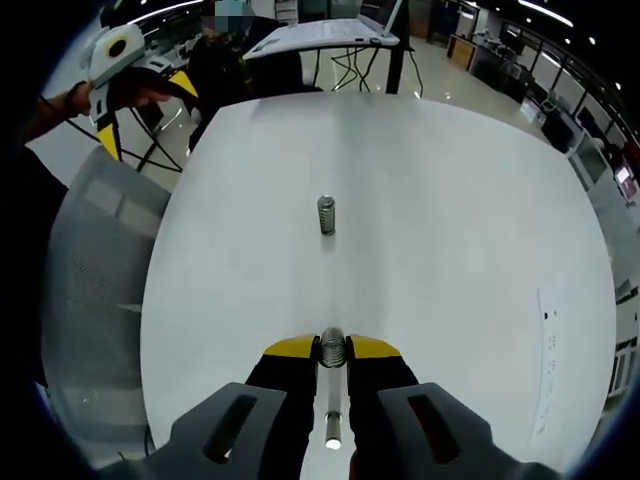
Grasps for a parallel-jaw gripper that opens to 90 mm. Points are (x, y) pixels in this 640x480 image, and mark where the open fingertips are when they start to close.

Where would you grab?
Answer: [[308, 220], [345, 218]]

